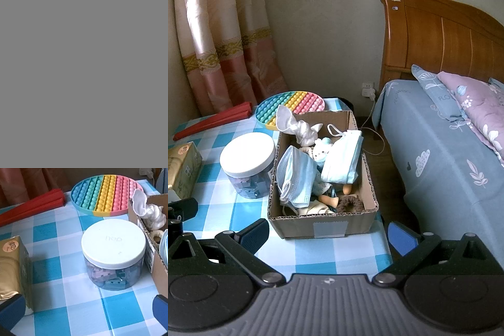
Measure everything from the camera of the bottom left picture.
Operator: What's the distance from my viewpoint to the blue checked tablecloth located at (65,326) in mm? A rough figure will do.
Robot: 266
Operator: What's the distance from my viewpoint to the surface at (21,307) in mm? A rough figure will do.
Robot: 119
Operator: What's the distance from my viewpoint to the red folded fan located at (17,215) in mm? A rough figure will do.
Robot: 465
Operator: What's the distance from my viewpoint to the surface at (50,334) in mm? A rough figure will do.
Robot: 260
